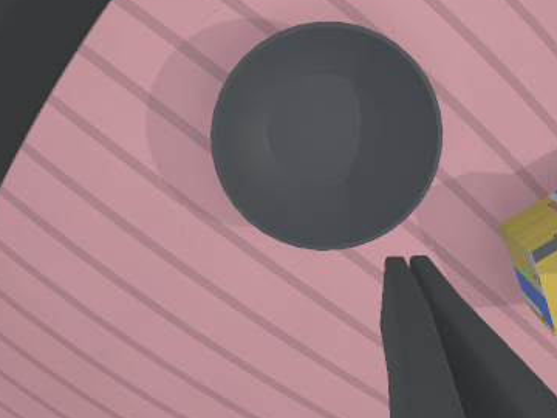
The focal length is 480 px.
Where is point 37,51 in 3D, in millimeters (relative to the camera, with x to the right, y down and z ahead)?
(-302, -196, 530)

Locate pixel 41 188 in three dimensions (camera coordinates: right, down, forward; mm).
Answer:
(-172, -15, 320)

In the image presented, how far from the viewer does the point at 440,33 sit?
28.5 centimetres

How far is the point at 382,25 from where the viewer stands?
28.5cm

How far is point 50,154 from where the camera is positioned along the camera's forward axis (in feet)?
1.024

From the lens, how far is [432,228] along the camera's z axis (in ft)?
1.074

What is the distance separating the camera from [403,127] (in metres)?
0.291

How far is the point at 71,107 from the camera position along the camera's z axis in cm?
30.2

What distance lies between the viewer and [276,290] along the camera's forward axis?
1.125ft

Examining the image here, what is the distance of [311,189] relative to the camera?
31.3cm

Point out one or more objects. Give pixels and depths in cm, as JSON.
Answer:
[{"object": "bowl", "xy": [327, 135], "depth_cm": 30.4}]
